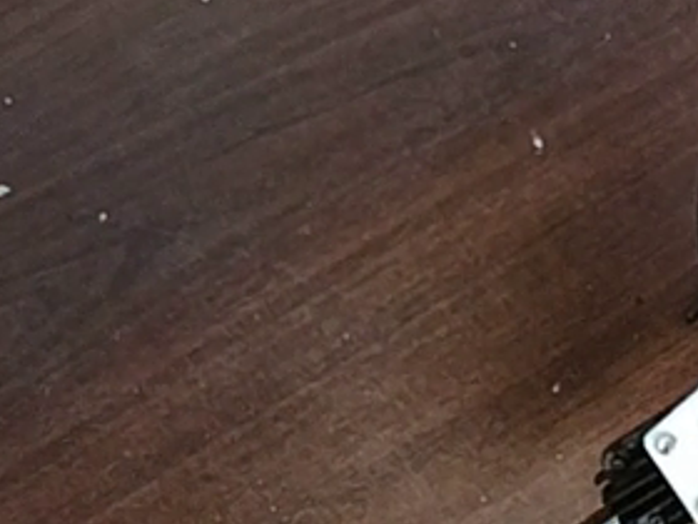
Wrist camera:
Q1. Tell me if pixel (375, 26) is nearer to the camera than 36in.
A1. yes

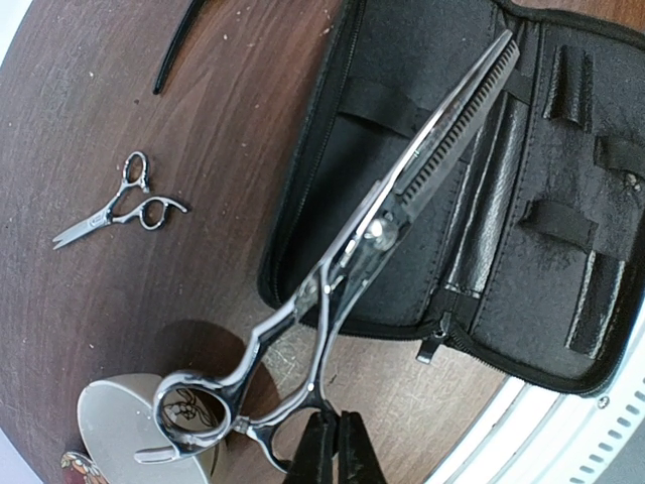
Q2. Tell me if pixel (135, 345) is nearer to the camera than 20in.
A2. yes

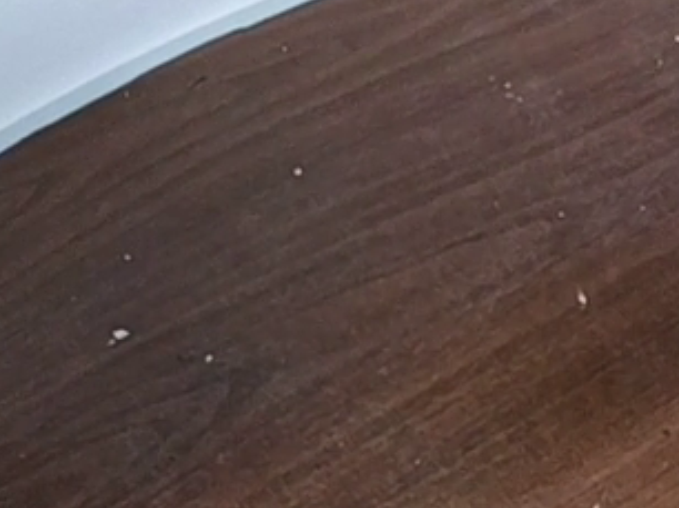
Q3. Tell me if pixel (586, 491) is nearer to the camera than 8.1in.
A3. no

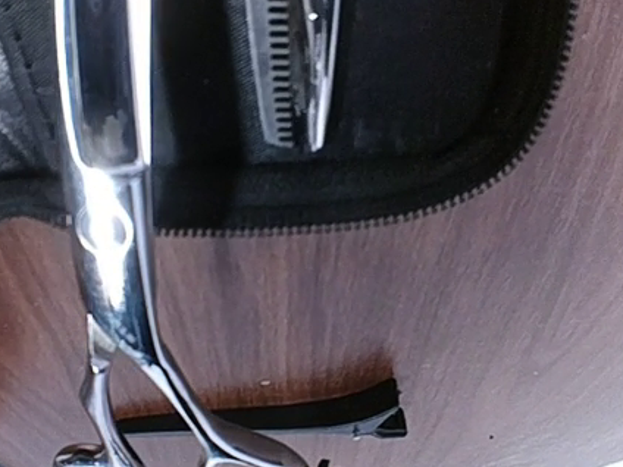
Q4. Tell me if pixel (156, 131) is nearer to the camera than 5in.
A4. yes

